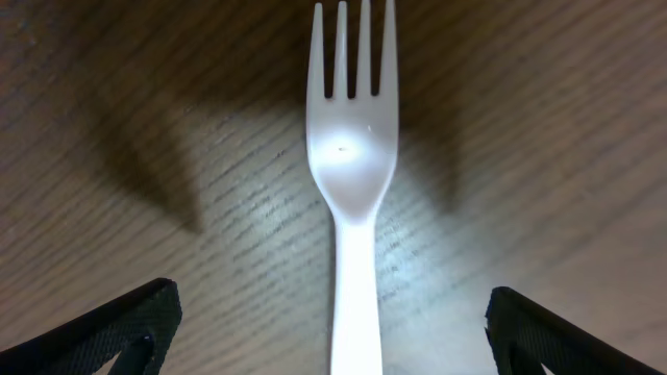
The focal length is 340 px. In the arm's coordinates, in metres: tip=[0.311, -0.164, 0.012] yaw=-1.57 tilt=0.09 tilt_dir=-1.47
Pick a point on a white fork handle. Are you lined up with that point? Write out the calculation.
White fork handle: at (355, 338)
Where the gripper would land: (324, 257)
Offset right in the image ~ 0.012 m
Offset up in the image ~ -0.035 m
Image right, in the arm's axes = (cos(yaw), sin(yaw)) = (cos(-1.57), sin(-1.57)) = (0.001, -1.000)
Image up, in the arm's axes = (-sin(yaw), cos(yaw)) = (1.000, 0.001)
Move = offset right * image right + offset up * image up = 0.012 * (0.001, -1.000) + (-0.035) * (1.000, 0.001) = (-0.035, -0.012) m
Target = tip + move = (0.311, -0.164) + (-0.035, -0.012) = (0.276, -0.176) m
Length of the move = sqrt((-0.035)**2 + (-0.012)**2) = 0.037 m
Lined up (within 0.02 m)? 0.037 >= 0.02, so no
